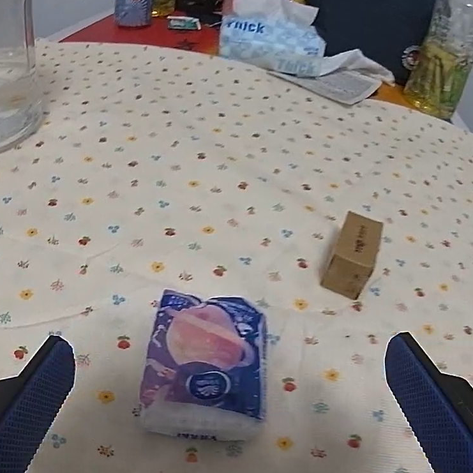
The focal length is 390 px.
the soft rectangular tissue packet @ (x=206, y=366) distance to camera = 17.1 centimeters
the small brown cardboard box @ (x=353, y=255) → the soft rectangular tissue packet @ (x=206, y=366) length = 11.1 centimeters
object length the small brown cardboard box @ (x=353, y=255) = 5.4 centimeters
